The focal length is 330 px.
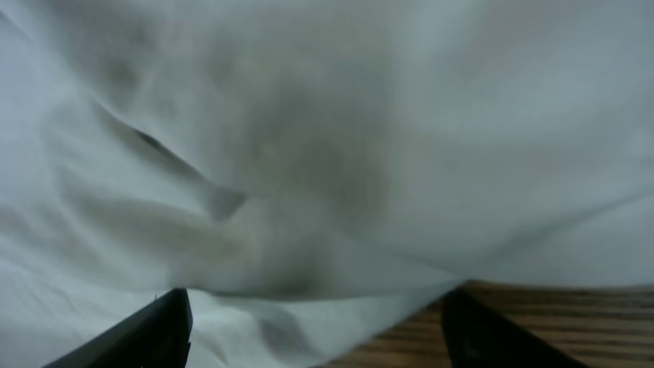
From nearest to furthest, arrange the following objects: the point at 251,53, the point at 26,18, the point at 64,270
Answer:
the point at 251,53, the point at 26,18, the point at 64,270

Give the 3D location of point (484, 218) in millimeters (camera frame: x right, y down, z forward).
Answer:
(43, 9, 88)

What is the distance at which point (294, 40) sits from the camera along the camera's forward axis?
0.087 m

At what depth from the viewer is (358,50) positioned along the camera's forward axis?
83mm

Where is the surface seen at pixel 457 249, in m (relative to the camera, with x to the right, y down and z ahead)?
(0.038, 0.019, 0.093)

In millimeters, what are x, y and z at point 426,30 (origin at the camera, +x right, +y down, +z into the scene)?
(24, -36, 77)

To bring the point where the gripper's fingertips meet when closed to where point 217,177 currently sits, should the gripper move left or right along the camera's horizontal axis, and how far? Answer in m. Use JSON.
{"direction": "left", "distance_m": 0.036}

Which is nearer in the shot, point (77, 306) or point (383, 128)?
point (383, 128)

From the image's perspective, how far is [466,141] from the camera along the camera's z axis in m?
0.083

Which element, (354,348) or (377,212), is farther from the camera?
(354,348)

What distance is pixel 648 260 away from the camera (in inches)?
3.12

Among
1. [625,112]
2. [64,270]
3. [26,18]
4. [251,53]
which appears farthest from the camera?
[64,270]

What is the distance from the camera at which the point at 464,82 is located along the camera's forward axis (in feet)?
0.257

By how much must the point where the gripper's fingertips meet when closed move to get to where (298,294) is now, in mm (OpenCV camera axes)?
(-9, 5, 23)

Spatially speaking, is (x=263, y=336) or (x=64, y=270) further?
(x=64, y=270)

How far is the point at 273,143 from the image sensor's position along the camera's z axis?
3.94 inches

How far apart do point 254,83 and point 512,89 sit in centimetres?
6.6

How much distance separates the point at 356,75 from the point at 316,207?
4.1 cm

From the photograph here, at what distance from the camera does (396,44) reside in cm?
8.0

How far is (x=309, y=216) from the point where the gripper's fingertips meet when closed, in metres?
0.027

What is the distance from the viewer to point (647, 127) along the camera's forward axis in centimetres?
7.0

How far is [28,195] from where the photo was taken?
14.5 cm

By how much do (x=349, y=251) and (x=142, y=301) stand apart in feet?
0.330

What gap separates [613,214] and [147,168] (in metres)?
0.139

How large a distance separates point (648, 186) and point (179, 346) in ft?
0.391

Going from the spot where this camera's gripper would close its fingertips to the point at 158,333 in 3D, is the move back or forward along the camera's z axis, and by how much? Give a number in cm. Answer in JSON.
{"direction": "back", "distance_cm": 2.0}
